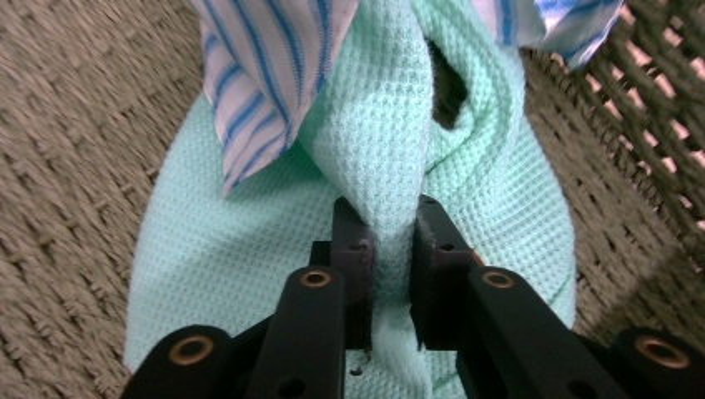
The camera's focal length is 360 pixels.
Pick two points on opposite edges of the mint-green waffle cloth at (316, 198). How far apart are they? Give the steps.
Real size ≈ 12.5 cm
Endpoints: (152, 198), (562, 198)
Size in the image = 562 − 152 = 410 px
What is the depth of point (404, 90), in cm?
8.3
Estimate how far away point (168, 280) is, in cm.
9.8
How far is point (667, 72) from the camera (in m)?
0.11
